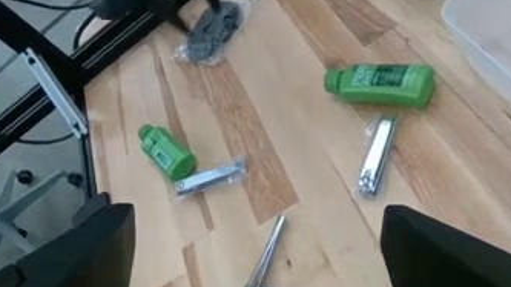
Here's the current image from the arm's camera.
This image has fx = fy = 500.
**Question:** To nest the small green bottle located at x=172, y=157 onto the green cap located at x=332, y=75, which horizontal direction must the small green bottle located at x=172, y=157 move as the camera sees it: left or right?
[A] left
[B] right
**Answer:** [B] right

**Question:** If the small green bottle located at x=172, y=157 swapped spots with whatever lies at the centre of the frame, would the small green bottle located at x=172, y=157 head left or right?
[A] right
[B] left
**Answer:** [A] right

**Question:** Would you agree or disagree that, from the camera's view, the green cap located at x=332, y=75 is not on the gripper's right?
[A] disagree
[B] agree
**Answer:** [A] disagree

